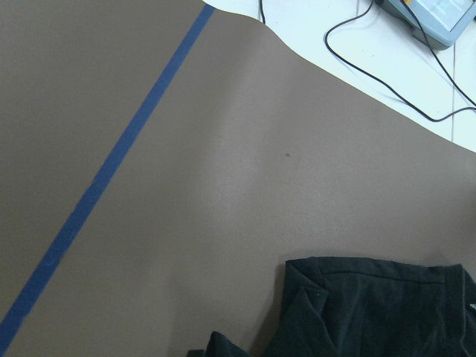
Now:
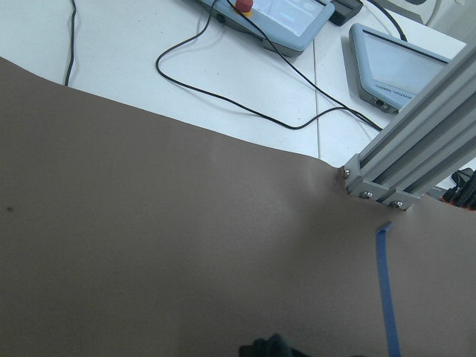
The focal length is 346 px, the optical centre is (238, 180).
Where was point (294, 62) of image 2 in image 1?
[438, 55]
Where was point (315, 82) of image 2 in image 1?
[454, 78]
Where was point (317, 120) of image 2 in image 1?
[452, 117]
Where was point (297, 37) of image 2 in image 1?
[446, 31]
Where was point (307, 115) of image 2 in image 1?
[444, 110]
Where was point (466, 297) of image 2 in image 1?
out of view
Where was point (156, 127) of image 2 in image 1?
[370, 107]
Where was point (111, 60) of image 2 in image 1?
[290, 28]
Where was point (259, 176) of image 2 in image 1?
[443, 164]
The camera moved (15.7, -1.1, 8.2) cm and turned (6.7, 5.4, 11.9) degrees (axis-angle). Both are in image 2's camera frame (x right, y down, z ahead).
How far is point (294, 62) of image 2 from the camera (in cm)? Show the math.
In image 1: (438, 55)
Lens distortion: small
With the camera's turn undone = (438, 55) rotated by (-6.7, -5.4, -11.9) degrees = (367, 71)
Shift in x = 367 − 294 = 73 px
Pixels from centre = 367 − 238 = 129 px
Depth = (focal length × move right − pixels from centre × move ahead) ÷ shift = (346 × 15.7 − 129 × 8.2) ÷ 73 = (5432.2 − 1057.8) ÷ 73 = 4374.4 ÷ 73 = 59.9 cm
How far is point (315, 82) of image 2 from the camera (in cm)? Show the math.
In image 1: (454, 78)
Lens distortion: small
With the camera's turn undone = (454, 78) rotated by (-6.7, -5.4, -11.9) degrees = (386, 89)
Shift in x = 386 − 315 = 71 px
Pixels from centre = 386 − 238 = 148 px
Depth = (focal length × move right − pixels from centre × move ahead) ÷ shift = (346 × 15.7 − 148 × 8.2) ÷ 71 = (5432.2 − 1213.6) ÷ 71 = 4218.6 ÷ 71 = 59.4 cm
